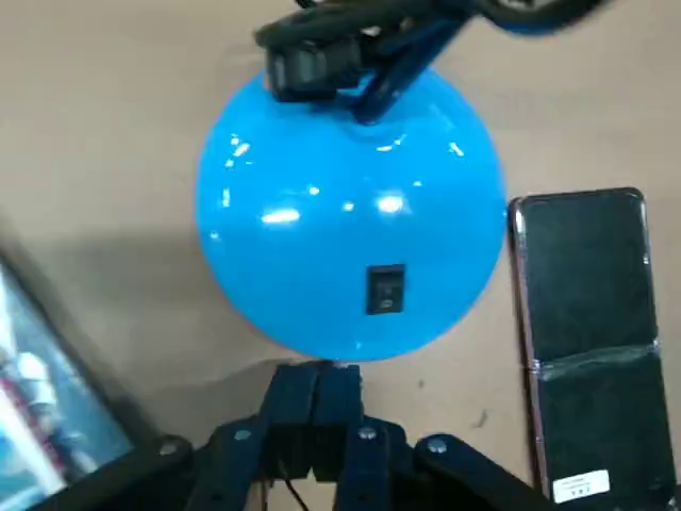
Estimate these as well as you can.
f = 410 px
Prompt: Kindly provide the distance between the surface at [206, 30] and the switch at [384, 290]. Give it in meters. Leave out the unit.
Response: 0.135

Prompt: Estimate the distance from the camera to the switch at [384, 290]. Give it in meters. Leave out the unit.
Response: 0.157

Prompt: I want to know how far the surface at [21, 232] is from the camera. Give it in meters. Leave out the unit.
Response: 0.163

